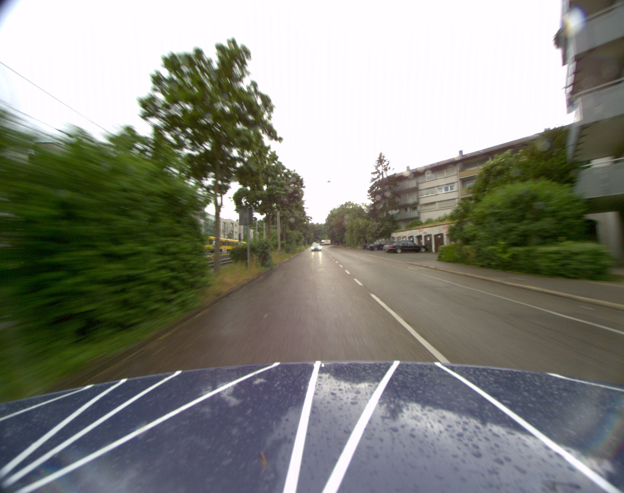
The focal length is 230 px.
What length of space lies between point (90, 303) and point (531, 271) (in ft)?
41.5

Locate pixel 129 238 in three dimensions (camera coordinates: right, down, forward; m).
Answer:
(-2.85, -0.13, 3.74)

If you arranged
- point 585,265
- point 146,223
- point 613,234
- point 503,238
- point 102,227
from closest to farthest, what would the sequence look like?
point 102,227
point 146,223
point 585,265
point 503,238
point 613,234

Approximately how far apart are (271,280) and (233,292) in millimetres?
3280

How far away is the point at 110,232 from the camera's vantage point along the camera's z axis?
3434 mm

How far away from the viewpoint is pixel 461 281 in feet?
30.9

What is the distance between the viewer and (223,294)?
7.24m

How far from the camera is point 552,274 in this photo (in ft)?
26.2

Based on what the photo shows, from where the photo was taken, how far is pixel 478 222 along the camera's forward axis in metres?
12.2

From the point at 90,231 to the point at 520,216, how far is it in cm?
1343

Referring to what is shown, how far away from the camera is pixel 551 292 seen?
666cm

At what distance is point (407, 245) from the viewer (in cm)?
2732

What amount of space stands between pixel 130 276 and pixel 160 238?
96 cm

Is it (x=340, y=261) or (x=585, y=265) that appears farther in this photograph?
(x=340, y=261)

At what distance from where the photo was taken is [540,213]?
9287mm

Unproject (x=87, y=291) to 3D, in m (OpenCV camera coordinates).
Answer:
(-3.09, 0.63, 3.32)

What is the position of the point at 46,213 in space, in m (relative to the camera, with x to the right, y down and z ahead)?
(-2.90, -0.37, 2.65)

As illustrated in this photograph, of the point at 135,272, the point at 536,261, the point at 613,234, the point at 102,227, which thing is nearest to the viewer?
the point at 102,227

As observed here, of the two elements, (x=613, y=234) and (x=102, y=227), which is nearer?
(x=102, y=227)

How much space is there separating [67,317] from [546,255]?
1258 centimetres

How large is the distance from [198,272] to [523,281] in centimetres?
1109

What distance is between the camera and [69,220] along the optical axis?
114 inches
